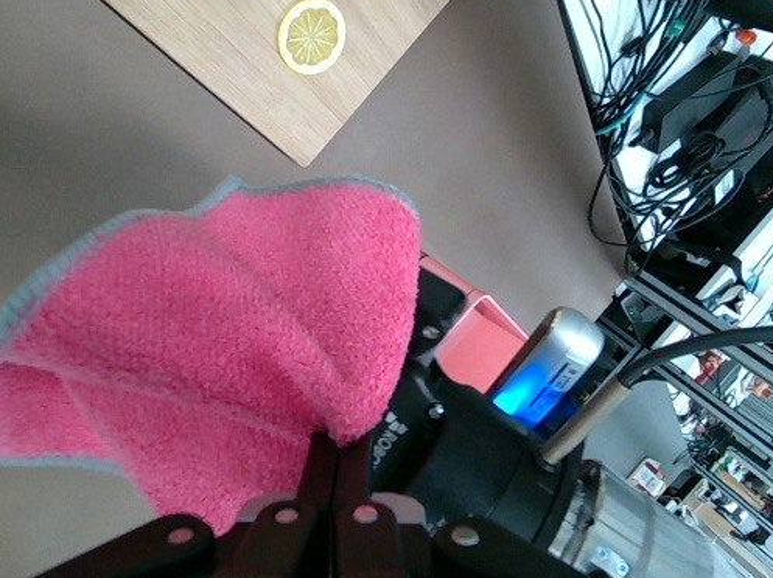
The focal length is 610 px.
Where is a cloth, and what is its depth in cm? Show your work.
Position in the image: (178, 355)
Opposite edges: (29, 278), (394, 387)
Size in pixels = √((394 - 29)² + (387 - 278)²) = 381 px
True size ≈ 10.5 cm
Depth = focal length · true size / size in pixels = 610 · 10.5 / 381 = 16.8 cm
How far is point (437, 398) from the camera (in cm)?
22.1
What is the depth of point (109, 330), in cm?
16.4
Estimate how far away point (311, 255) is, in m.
0.181
